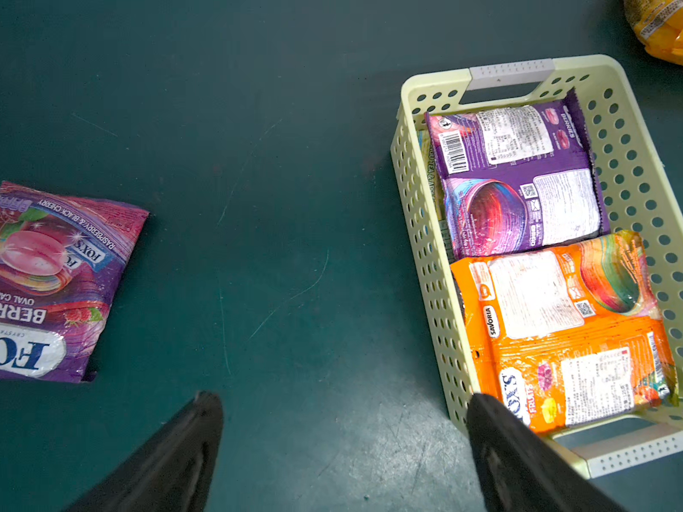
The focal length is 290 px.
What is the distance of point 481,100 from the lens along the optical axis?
0.908 ft

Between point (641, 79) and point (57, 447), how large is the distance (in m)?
0.714

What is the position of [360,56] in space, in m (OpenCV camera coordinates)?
(0.022, -0.217, 0.327)

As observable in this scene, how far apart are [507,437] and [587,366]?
212 millimetres

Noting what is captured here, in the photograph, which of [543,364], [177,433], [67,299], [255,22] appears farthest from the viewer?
[255,22]

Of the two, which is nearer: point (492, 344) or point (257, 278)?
point (492, 344)

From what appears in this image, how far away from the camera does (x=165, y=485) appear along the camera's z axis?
0.235 ft

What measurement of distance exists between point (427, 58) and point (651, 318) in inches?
12.77

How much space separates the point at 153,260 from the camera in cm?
27.5

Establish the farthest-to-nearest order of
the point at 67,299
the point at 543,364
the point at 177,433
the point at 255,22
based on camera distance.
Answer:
the point at 255,22, the point at 67,299, the point at 543,364, the point at 177,433

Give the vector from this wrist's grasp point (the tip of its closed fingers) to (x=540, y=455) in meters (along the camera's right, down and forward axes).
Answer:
(0.044, -0.005, -0.030)

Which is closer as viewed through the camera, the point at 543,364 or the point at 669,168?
the point at 543,364

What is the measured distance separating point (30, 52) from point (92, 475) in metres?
0.397

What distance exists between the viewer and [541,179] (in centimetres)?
24.0

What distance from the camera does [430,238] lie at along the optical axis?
0.229 meters

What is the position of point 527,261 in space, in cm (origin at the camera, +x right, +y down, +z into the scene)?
(15.3, 0.4, 23.3)

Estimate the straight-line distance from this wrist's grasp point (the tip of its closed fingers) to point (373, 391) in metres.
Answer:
0.188

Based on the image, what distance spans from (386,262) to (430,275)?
0.170 feet

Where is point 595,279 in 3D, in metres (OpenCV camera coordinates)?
(0.211, 0.018, 0.235)

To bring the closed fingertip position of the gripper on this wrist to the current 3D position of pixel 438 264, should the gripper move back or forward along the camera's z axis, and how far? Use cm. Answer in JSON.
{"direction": "forward", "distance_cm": 12.5}

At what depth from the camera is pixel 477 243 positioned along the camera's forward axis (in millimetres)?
233

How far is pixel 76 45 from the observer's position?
0.307m

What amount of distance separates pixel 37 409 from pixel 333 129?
358mm

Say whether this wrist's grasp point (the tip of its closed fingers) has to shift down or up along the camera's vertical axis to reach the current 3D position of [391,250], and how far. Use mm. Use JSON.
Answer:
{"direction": "up", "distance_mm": 54}

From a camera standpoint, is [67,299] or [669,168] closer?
[67,299]

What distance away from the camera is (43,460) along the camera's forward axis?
0.242 m

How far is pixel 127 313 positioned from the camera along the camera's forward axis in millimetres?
266
